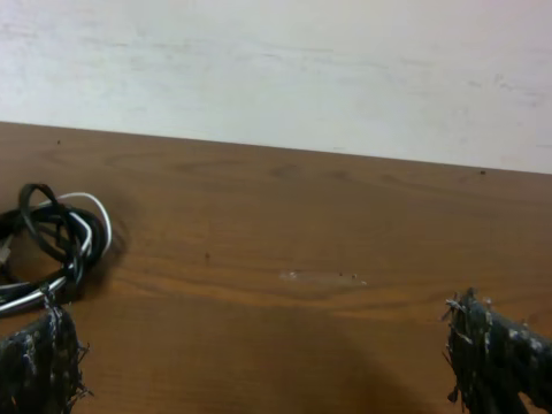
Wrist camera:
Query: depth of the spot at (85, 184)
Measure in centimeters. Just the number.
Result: 45.2
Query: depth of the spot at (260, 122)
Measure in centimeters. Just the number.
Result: 57.6
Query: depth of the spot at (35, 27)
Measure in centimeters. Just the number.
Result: 51.2
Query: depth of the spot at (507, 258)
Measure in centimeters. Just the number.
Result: 40.6
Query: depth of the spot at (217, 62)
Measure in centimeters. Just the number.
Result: 53.2
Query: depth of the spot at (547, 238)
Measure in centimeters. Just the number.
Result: 44.4
